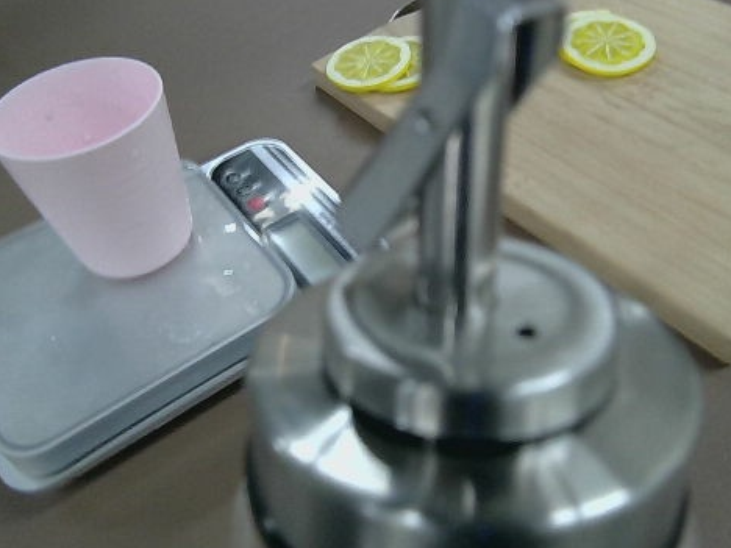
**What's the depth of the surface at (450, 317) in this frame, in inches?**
5.8 in, roughly.

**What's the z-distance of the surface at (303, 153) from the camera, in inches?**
Close to 18.1 in.

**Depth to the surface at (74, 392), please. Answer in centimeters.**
Roughly 31.4 cm.

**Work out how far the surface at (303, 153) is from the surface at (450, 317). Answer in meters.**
That's roughly 0.329 m.

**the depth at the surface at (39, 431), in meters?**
Maybe 0.303 m.

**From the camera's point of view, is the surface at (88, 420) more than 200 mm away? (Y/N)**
Y

